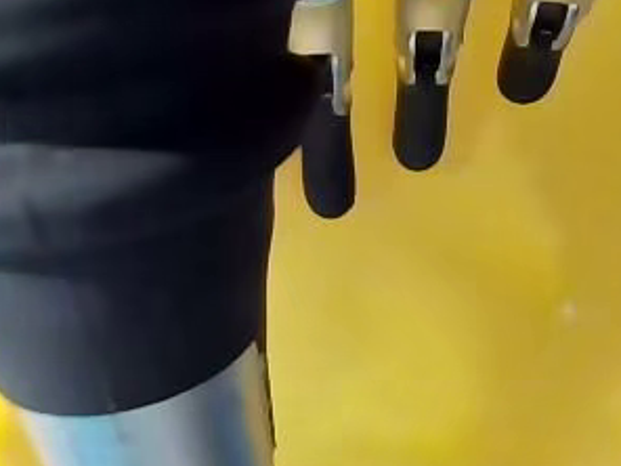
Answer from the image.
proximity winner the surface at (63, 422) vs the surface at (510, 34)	The surface at (63, 422)
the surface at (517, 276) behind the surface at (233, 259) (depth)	14 centimeters
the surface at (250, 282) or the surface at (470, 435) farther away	The surface at (470, 435)
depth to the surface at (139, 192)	5 centimeters
